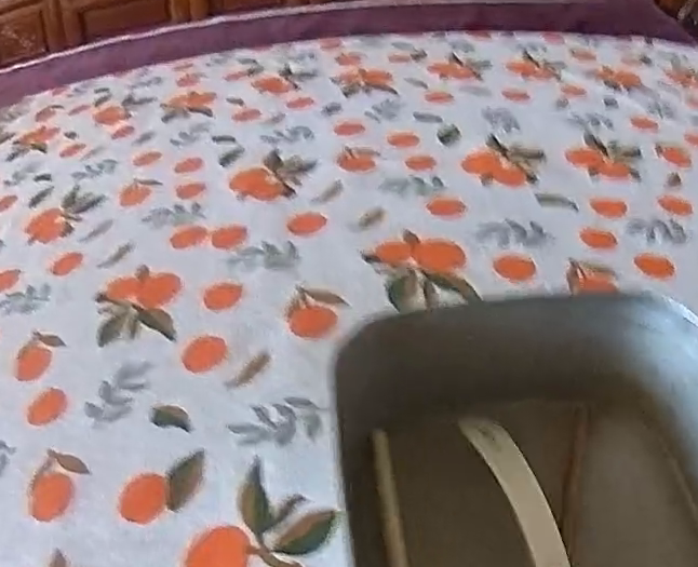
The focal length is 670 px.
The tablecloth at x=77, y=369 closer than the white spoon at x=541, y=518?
no
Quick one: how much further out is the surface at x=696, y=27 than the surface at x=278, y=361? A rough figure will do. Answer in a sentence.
The range offset of the surface at x=696, y=27 beyond the surface at x=278, y=361 is 0.71 metres.
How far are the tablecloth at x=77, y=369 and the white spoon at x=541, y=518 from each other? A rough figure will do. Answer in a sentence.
A straight line from the tablecloth at x=77, y=369 to the white spoon at x=541, y=518 would be 0.21 metres long.
